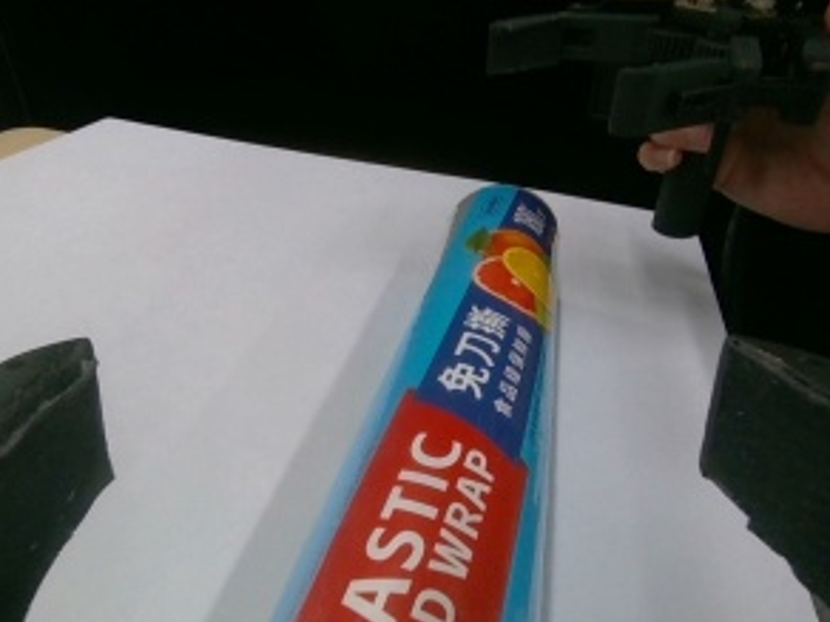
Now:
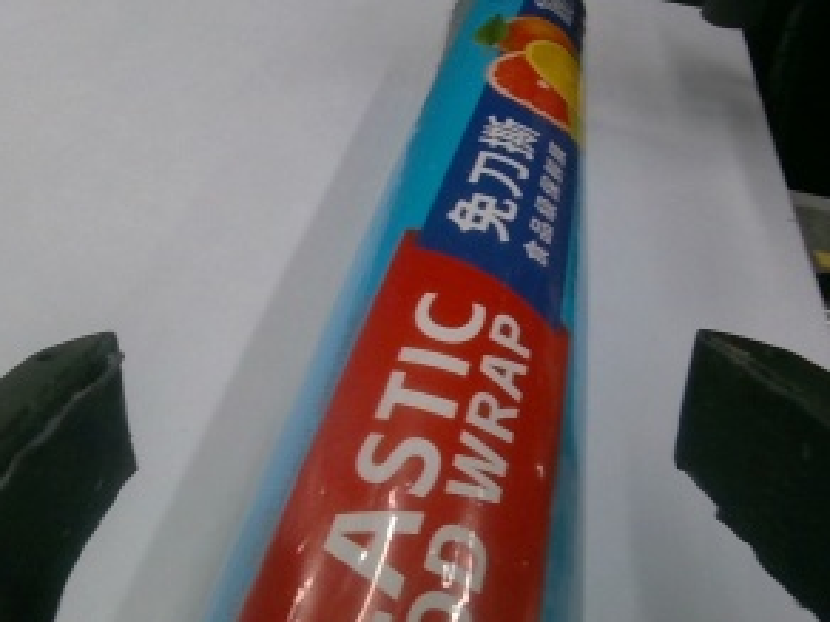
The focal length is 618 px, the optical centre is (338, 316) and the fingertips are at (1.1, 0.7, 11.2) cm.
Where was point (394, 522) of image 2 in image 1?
[391, 586]
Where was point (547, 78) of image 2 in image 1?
[519, 276]
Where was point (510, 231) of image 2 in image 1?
[483, 391]
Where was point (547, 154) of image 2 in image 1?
[516, 335]
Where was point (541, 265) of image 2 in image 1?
[506, 416]
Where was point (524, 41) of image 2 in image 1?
[502, 248]
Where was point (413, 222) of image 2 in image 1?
[413, 383]
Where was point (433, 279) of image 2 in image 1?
[425, 423]
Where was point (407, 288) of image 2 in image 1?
[406, 429]
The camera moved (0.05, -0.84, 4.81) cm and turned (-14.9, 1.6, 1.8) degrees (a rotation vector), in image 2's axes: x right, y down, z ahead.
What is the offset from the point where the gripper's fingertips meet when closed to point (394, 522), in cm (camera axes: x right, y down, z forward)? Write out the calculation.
Same point in image 1: (391, 586)
Lens distortion: small
With the camera's turn undone = (391, 586) rotated by (14.9, -1.6, -1.8) degrees = (376, 409)
Parallax in y = 409 - 522 = -113 px
Pixels from centre = 409 - 316 = 93 px
Depth = (focal length * move down - pixels from centre * move ahead) / parallax = (618 * (-0.84) - 93 * 4.81) / (-113) = (-519.12 - 447.33) / (-113) = -966.45 / (-113) = 8.6 cm
Right of the camera = (x - centre x) * depth / focal length = (394 - 338) * 8.6 / 618 = 0.8 cm
Down from the camera = (y - centre y) * depth / focal length = (522 - 316) * 8.6 / 618 = 2.9 cm
From the fingertips = (right, down, depth) - fingertips = (0.8, 2.9, 8.6) - (1.1, 0.7, 11.2) = (-0.3, 2.2, -2.6) cm
Would closing now pinch that exact spot? maybe
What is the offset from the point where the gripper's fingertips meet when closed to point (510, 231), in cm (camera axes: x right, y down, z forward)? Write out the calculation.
Same point in image 1: (483, 391)
Lens distortion: small
With the camera's turn undone = (483, 391) rotated by (14.9, -1.6, -1.8) degrees = (465, 225)
Parallax in x = 465 - 510 = -45 px
Pixels from centre = 465 - 338 = 127 px
Depth = (focal length * move right - pixels from centre * move ahead) / parallax = (618 * 0.05 - 127 * 4.81) / (-45) = (30.9 - 610.87) / (-45) = -579.97 / (-45) = 12.9 cm
Right of the camera = (x - centre x) * depth / focal length = (510 - 338) * 12.9 / 618 = 3.6 cm
Down from the camera = (y - centre y) * depth / focal length = (231 - 316) * 12.9 / 618 = -1.8 cm
From the fingertips = (right, down, depth) - fingertips = (3.6, -1.8, 12.9) - (1.1, 0.7, 11.2) = (2.5, -2.5, 1.7) cm
Would closing now pinch that exact spot? no
